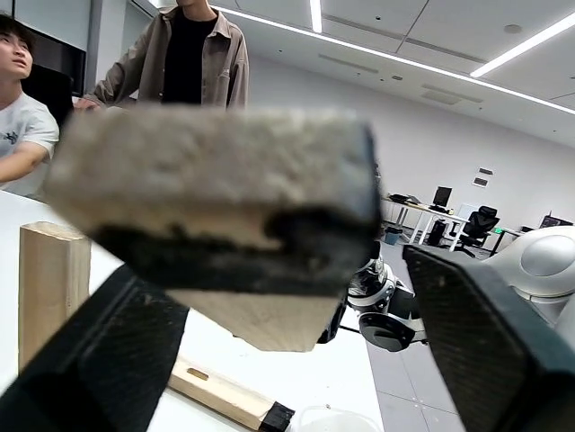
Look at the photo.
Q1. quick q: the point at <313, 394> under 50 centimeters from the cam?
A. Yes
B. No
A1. A

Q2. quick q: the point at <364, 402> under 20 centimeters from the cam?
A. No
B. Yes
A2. A

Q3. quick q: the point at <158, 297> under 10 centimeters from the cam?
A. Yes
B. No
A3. A

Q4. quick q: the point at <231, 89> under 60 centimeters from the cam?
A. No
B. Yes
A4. A

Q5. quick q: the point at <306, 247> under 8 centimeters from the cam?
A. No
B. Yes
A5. B

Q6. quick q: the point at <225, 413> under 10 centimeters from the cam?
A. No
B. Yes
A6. A

